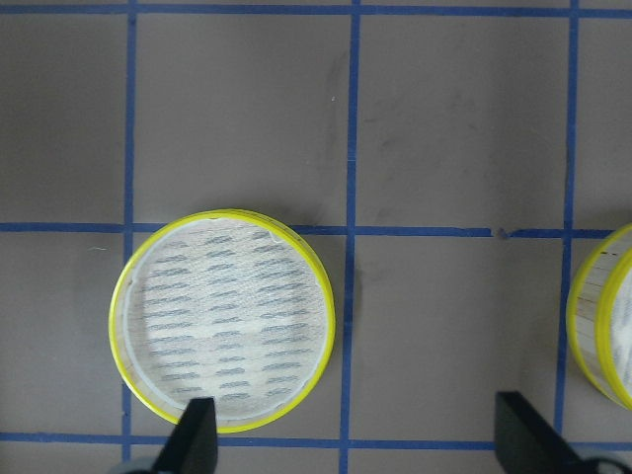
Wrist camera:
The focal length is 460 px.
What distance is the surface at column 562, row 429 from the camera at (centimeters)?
51.8 cm from the camera.

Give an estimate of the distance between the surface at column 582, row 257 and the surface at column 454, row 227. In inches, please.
Estimated: 5.7 in.

